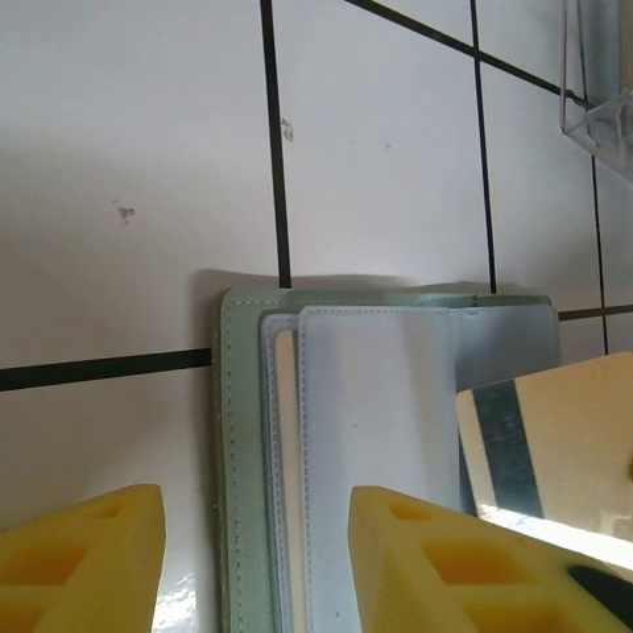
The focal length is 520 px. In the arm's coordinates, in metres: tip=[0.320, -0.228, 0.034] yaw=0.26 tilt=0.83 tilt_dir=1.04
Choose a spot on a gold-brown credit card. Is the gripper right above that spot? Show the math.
Gold-brown credit card: at (555, 442)
Spot straight below the gripper: (186, 484)
Gap right in the image ≈ 0.108 m
Gap up in the image ≈ 0.002 m
Image right, in the arm's axes = (cos(yaw), sin(yaw)) = (cos(0.26), sin(0.26)) = (0.966, 0.257)
Image up, in the arm's axes = (-sin(yaw), cos(yaw)) = (-0.257, 0.966)
Move = gap right · image right + gap up · image up = 0.108 · (0.966, 0.257) + 0.002 · (-0.257, 0.966) = (0.104, 0.030) m
New position = tip + move = (0.320, -0.228) + (0.104, 0.030) = (0.424, -0.198) m
Length of the move = √(0.104² + 0.030²) = 0.108 m
Lined up (within 0.02 m)? 0.108 ≥ 0.02, so no
